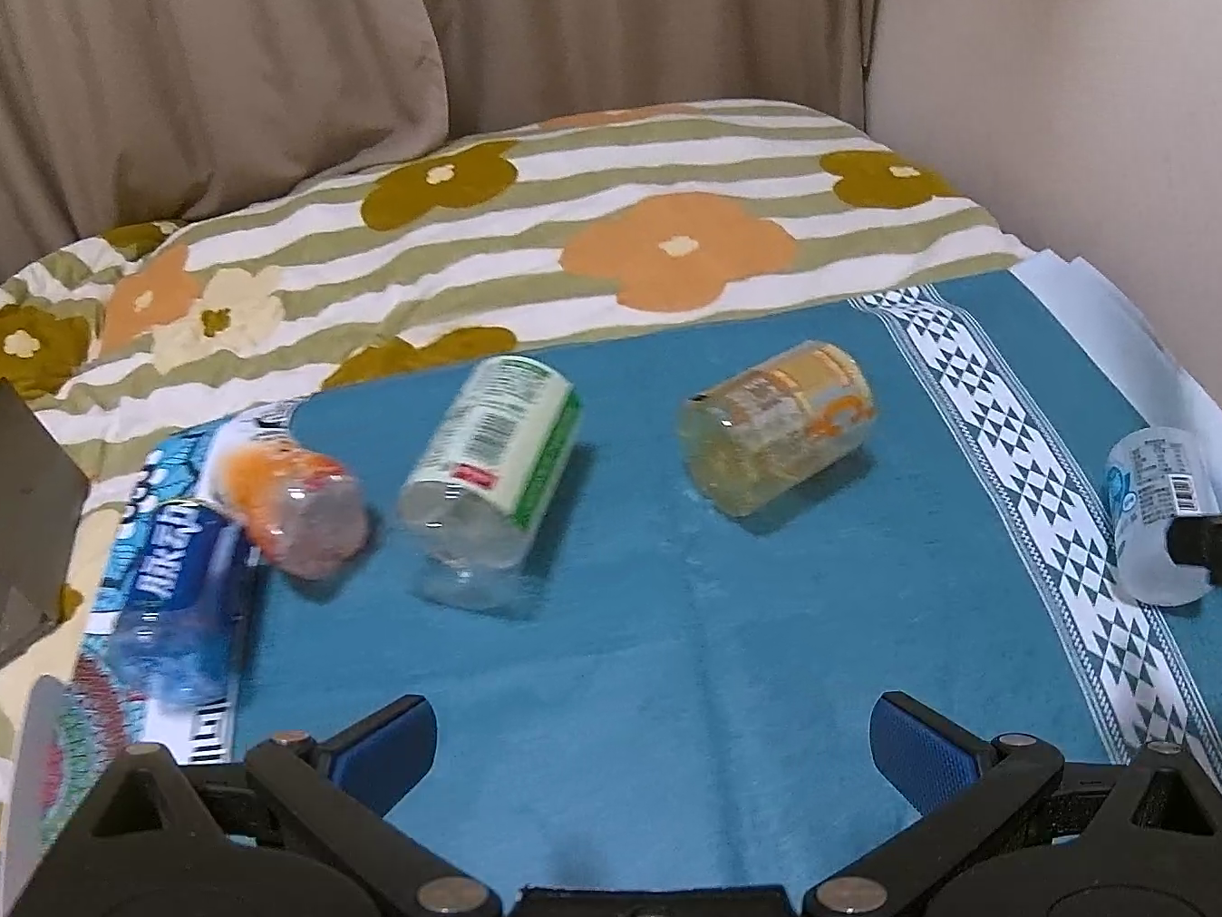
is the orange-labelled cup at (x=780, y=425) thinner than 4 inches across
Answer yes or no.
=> yes
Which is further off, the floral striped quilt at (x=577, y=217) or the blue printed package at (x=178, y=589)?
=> the floral striped quilt
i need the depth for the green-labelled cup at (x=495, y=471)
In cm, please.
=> 27.0 centimetres
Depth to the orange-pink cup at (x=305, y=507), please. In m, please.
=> 0.276 metres
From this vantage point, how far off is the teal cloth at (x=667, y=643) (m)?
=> 0.283 metres
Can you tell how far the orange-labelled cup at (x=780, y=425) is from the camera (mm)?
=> 281 millimetres
